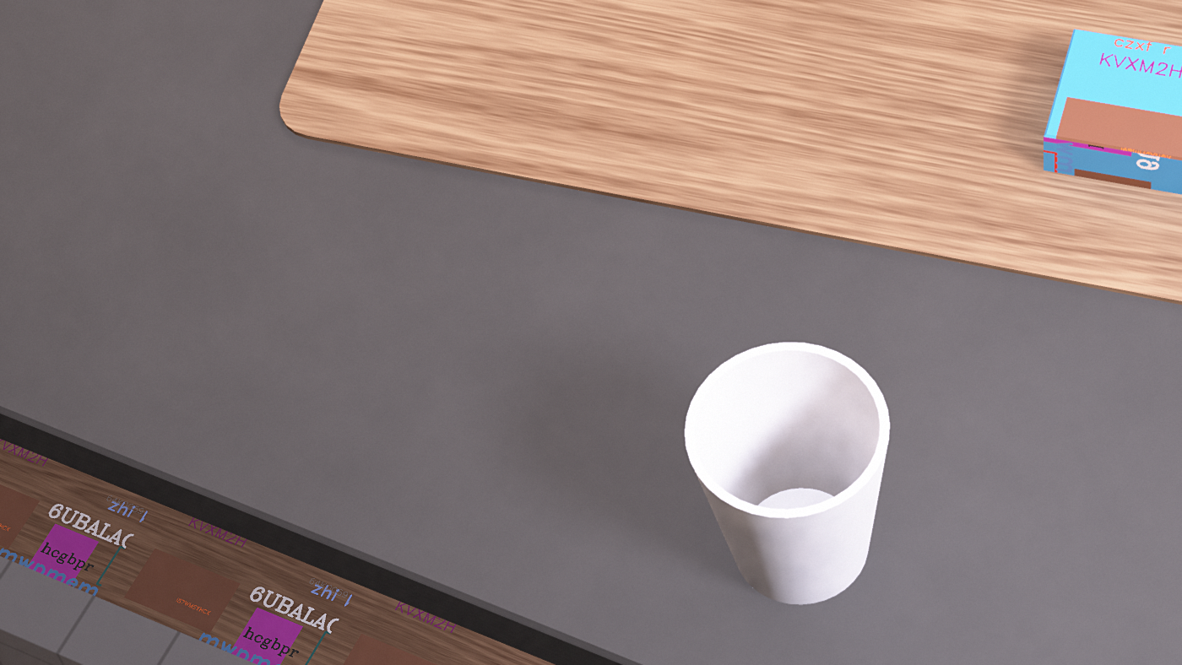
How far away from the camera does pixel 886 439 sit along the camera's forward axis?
103.7cm

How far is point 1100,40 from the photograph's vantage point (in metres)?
1.183

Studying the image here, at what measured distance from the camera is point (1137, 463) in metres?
1.112

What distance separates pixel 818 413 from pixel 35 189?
0.343m

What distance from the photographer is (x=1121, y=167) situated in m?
1.165

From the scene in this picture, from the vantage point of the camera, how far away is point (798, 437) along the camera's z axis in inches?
43.15

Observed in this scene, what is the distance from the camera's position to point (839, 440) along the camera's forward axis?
1088 mm

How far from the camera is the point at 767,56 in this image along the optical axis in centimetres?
122.6

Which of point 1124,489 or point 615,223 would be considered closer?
point 1124,489

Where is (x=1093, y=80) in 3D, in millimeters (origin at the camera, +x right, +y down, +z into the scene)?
(187, -94, 1174)

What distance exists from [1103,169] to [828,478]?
16.6cm

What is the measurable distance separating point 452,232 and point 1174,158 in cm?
27.1

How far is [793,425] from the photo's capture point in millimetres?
1091

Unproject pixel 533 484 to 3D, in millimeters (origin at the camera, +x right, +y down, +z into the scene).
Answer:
(-21, 55, 1136)

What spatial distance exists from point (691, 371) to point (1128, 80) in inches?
7.73

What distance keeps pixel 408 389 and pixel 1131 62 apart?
0.296 m

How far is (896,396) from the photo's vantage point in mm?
1139

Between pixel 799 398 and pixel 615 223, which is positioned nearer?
pixel 799 398

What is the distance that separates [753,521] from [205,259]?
0.280 m

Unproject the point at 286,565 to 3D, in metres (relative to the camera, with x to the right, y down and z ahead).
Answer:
(-0.208, 0.159, 2.153)
